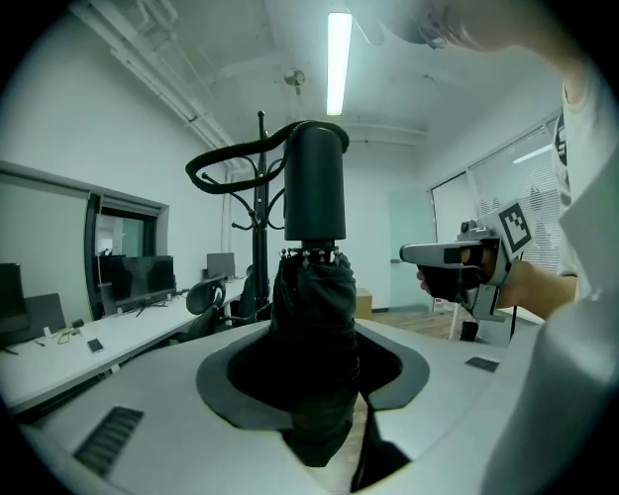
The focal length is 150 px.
At what distance from the camera does the umbrella at [313, 293] appear? No need to be exact.
7 centimeters
how far the umbrella at [313, 293] from point [318, 232]
No need to be exact.
3 centimeters
Which lies at the greater depth: point [318, 232] or point [234, 265]?
point [234, 265]
